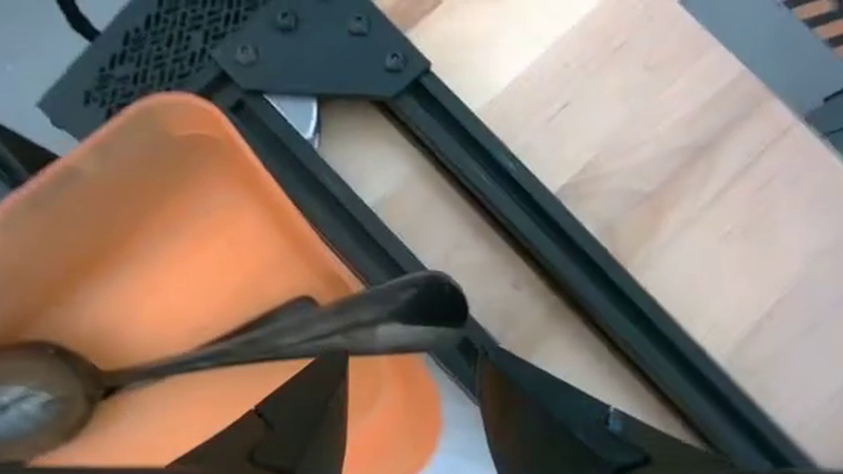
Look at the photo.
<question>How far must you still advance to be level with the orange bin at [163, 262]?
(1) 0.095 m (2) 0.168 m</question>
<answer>1</answer>
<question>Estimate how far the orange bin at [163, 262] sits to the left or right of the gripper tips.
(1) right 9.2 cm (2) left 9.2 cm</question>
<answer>2</answer>
